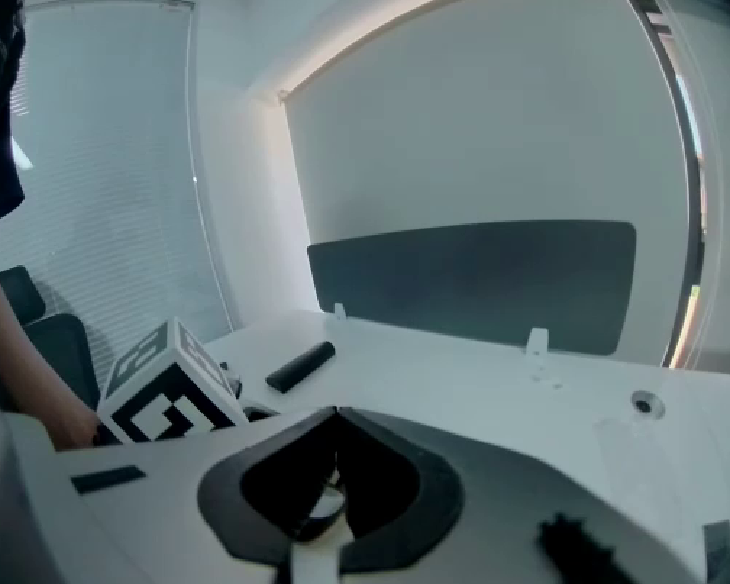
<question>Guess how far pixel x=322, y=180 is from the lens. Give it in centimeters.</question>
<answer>79.1</answer>
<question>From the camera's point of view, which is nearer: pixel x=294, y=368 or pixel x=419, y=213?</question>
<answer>pixel x=294, y=368</answer>
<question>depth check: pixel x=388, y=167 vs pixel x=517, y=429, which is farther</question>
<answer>pixel x=388, y=167</answer>
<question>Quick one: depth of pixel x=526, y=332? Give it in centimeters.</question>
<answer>38.3</answer>
